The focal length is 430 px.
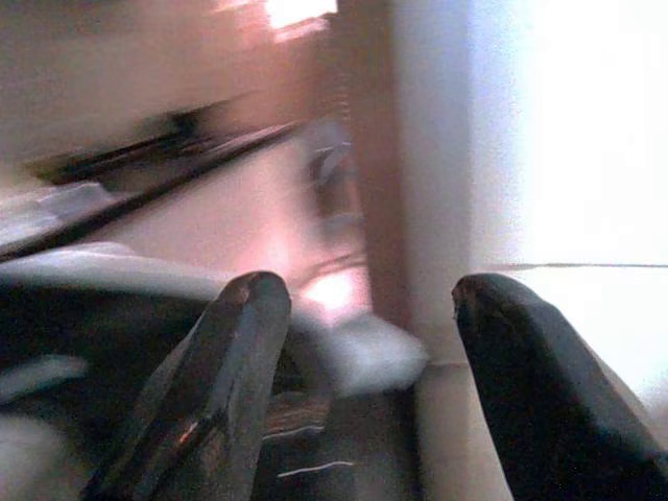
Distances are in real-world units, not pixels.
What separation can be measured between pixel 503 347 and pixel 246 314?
47 mm

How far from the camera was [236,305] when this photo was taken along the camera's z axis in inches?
3.11

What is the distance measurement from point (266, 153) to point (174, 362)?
3.019 ft

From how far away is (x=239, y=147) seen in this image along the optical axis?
951 millimetres

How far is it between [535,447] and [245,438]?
4.7 cm

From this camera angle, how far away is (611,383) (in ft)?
0.198

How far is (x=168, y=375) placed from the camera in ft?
0.210

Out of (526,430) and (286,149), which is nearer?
(526,430)

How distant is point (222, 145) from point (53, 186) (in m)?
0.364

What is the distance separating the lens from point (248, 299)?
0.267 feet

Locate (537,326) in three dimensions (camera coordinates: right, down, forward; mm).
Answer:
(34, 13, 71)

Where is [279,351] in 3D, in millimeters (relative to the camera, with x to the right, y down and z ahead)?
(-13, 22, 94)

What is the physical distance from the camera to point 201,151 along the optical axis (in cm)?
96.5

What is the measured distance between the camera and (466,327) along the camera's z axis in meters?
0.095

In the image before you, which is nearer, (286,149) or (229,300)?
(229,300)

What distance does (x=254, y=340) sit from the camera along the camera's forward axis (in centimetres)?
7.4

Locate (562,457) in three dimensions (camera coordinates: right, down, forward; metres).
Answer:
(0.033, 0.030, 0.061)

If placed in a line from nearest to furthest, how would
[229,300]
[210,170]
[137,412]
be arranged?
[137,412]
[229,300]
[210,170]

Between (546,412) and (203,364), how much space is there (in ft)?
0.173

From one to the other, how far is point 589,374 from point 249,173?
903 millimetres

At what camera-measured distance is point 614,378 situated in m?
0.063

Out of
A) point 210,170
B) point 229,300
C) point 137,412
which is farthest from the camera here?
point 210,170
